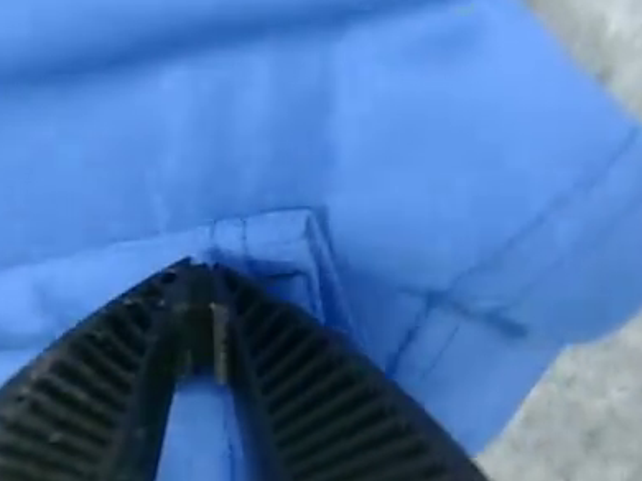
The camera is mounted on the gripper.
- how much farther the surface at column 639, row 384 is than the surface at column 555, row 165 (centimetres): 3.3
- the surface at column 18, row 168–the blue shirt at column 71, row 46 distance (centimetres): 2.6
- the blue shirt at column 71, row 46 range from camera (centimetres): 11.9
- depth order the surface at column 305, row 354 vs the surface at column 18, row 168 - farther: surface at column 18, row 168
